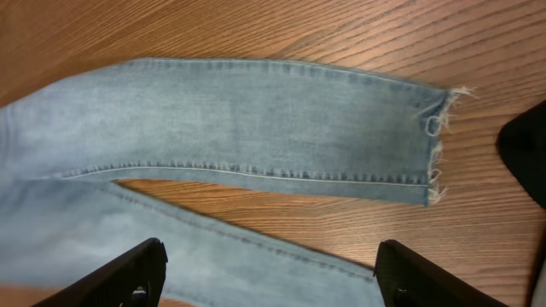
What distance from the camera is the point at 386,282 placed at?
0.09m

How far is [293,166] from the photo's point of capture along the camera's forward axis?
0.34 metres

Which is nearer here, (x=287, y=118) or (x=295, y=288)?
(x=287, y=118)

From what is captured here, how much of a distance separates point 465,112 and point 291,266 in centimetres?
27.7

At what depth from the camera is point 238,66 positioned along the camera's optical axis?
33.7cm

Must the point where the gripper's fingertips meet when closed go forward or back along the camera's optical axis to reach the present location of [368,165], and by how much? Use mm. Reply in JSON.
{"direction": "forward", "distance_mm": 214}

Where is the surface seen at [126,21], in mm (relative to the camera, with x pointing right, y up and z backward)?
(-200, 182, -382)

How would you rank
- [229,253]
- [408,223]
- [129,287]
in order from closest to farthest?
1. [129,287]
2. [408,223]
3. [229,253]

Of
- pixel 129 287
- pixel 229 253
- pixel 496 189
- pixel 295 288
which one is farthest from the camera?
pixel 229 253

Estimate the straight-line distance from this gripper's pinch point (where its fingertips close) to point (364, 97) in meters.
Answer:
0.24

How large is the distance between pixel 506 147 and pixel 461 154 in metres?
0.04

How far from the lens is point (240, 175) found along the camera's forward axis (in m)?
0.37

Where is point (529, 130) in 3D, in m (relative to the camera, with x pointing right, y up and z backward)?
(0.227, 0.019, -0.240)

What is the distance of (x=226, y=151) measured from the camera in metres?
0.37

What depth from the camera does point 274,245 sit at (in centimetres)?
38.2

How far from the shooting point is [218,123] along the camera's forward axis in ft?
1.20

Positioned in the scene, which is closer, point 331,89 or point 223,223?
point 331,89

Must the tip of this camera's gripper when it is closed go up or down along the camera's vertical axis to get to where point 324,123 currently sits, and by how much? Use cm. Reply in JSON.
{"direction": "up", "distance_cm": 6.8}

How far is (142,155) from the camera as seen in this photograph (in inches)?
16.95

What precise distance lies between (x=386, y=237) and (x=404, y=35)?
0.22 meters

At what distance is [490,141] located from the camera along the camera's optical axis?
0.26 m

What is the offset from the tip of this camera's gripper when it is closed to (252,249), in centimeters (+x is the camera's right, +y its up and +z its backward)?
(-2.6, -10.5, -30.2)

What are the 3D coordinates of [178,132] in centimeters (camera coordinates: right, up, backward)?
(-13.1, 2.8, -39.4)

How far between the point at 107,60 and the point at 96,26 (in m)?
0.05

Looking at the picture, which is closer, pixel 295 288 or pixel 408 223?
pixel 408 223

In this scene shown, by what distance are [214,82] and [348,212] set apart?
23.2 centimetres

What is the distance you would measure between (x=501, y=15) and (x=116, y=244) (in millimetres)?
625
